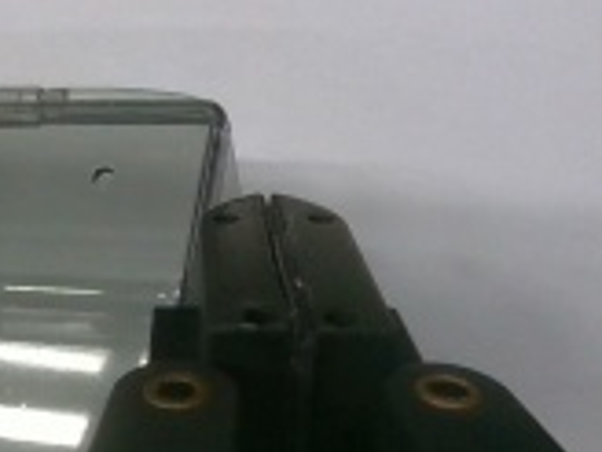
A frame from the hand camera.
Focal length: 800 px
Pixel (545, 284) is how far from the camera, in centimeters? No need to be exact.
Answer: Its depth is about 16 centimeters.
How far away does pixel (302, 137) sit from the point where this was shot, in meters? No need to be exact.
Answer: 0.18 meters.
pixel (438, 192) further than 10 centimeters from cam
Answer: yes
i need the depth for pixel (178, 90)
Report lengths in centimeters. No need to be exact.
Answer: The camera is 19 centimeters from pixel (178, 90).
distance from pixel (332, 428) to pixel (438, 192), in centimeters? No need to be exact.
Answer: About 9 centimeters, straight-line.
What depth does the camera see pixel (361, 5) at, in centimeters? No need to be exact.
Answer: Around 20 centimeters.
